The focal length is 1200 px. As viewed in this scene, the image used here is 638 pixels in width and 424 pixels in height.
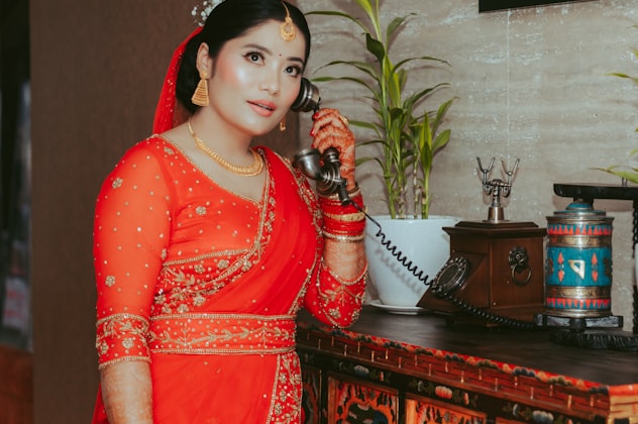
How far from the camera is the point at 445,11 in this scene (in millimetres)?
3117

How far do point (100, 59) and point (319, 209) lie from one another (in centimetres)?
261

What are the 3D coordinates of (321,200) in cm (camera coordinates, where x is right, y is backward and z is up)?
(1, -248, 2)

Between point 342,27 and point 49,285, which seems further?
point 49,285

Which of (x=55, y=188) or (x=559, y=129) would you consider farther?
(x=55, y=188)

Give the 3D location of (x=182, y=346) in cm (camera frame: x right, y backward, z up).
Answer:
(-26, -232, -26)

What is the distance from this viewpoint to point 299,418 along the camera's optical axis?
2.48m

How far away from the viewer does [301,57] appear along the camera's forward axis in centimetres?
239

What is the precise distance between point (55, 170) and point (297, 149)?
1794 mm

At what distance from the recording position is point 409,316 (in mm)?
2888

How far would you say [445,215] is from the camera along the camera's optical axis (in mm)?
3134

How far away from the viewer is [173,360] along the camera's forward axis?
2322 millimetres

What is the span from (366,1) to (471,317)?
0.94m

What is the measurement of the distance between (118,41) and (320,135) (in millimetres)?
2529

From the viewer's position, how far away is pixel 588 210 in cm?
232

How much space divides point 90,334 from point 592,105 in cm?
284

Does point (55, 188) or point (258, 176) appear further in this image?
point (55, 188)

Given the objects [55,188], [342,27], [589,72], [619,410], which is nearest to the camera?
[619,410]

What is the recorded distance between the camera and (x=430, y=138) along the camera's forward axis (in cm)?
301

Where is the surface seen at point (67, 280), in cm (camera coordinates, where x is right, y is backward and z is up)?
(-107, -509, -29)

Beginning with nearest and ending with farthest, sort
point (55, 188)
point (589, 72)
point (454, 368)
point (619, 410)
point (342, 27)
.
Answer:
point (619, 410), point (454, 368), point (589, 72), point (342, 27), point (55, 188)

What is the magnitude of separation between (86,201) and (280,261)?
2.75 metres

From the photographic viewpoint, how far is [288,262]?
7.84 ft
